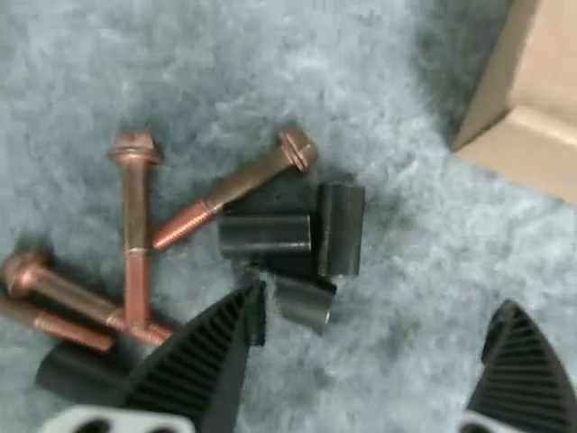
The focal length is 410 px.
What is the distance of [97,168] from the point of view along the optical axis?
164 millimetres

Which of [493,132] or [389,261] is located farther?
[389,261]

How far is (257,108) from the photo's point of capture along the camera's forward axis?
0.530ft

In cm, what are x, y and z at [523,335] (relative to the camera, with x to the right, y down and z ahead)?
(5.3, 2.8, 9.6)

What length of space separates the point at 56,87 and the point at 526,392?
189 mm

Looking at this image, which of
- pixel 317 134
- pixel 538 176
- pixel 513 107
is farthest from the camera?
pixel 317 134

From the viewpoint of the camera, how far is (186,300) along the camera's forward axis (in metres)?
0.16

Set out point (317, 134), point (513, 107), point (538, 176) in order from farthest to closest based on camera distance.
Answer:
point (317, 134) → point (538, 176) → point (513, 107)

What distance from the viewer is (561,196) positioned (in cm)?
14.8

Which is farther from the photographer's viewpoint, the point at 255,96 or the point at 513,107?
the point at 255,96

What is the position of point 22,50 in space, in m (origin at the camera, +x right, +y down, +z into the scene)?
(-0.115, -0.069, 0.168)

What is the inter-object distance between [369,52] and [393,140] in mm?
36

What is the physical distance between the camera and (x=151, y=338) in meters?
0.15

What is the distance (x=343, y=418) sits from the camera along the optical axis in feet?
0.50

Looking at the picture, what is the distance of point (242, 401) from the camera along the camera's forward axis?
154mm

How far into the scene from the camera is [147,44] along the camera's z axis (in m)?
0.17

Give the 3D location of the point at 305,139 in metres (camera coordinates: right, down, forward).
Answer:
(0.002, -0.028, 0.147)

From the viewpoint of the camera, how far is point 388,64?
0.16m

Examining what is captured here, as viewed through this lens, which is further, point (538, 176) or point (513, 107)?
point (538, 176)

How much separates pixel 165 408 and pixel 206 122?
4.44 inches

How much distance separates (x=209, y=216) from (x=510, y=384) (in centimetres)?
11.0

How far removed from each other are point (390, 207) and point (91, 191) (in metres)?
0.12

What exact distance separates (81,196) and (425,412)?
156 millimetres
